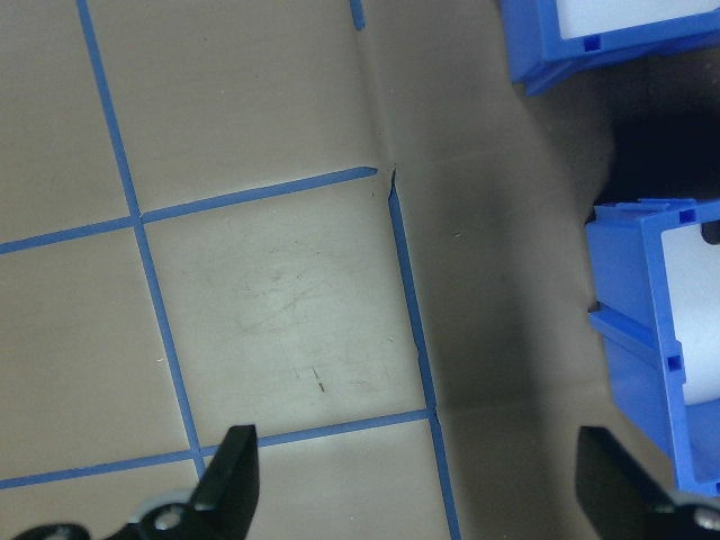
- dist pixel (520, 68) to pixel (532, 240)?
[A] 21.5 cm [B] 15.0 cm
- B
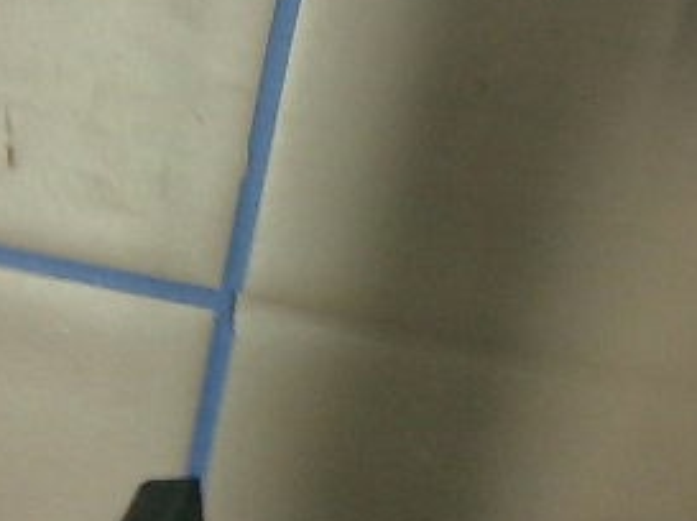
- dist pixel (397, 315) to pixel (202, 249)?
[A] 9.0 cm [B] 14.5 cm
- A
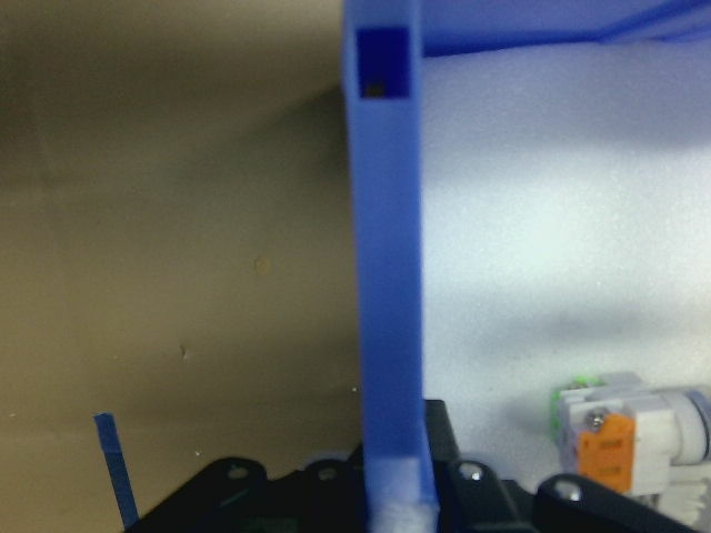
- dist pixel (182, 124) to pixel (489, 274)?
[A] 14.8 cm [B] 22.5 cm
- A
